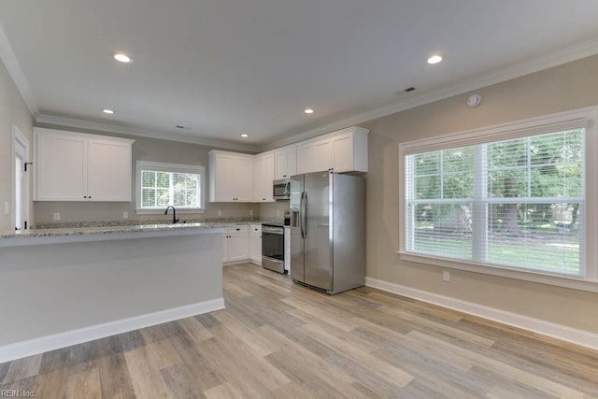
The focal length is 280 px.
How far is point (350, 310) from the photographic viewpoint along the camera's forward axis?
3445mm

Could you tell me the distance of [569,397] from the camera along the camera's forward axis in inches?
75.7

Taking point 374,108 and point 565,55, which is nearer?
point 565,55

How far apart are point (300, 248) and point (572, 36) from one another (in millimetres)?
3822

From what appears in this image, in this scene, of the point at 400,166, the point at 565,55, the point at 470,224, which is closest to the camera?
the point at 565,55

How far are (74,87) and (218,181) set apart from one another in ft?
9.69

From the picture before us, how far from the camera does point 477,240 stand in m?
3.30

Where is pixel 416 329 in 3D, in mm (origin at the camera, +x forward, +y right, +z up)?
(2941, 1210, -1341)

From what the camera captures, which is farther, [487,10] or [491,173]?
[491,173]

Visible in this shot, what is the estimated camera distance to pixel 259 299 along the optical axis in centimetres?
386

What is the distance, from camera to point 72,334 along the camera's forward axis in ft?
8.70

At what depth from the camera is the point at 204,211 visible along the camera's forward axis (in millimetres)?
6145

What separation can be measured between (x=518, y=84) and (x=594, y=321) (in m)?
2.37

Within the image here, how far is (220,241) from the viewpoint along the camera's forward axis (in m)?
3.62

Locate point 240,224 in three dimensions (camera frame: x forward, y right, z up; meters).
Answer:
(6.05, -1.24, -0.54)

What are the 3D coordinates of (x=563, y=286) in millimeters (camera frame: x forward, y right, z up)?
(2719, 2527, -829)

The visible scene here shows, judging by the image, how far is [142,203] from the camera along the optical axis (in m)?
5.43

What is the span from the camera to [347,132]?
14.2 ft

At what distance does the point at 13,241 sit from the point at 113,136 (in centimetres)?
321

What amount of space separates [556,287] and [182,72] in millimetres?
4381

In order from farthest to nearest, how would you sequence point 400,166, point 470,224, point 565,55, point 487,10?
point 400,166
point 470,224
point 565,55
point 487,10

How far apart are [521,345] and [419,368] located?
1.14m

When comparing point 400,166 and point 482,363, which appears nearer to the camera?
point 482,363
